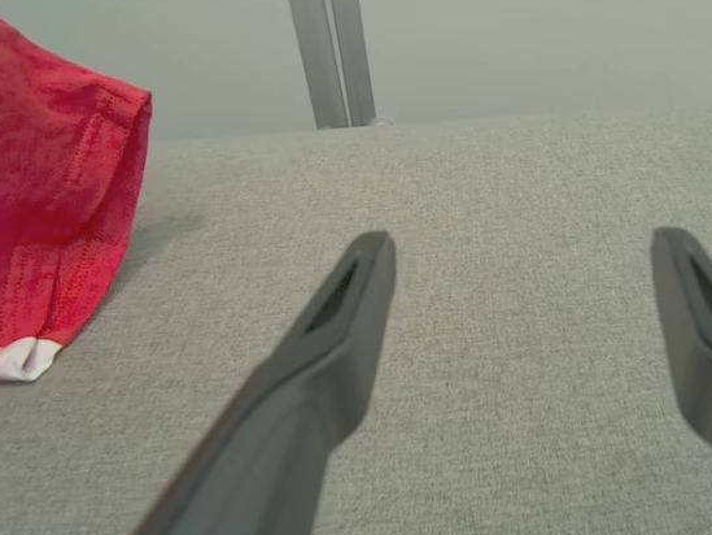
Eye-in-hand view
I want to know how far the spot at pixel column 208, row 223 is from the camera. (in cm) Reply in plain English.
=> The z-distance from the camera to the spot at pixel column 208, row 223 is 37.5 centimetres.
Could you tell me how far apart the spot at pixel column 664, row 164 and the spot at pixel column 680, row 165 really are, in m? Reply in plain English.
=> The vector from the spot at pixel column 664, row 164 to the spot at pixel column 680, row 165 has a length of 0.010 metres.
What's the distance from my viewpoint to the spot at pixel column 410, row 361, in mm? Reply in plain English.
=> The spot at pixel column 410, row 361 appears at a camera distance of 268 millimetres.
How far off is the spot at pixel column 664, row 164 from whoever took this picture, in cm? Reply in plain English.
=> The spot at pixel column 664, row 164 is at a depth of 37.0 centimetres.
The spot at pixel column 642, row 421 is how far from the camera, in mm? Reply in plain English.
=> The spot at pixel column 642, row 421 is at a depth of 227 millimetres.
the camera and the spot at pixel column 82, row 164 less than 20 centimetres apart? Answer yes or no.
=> No
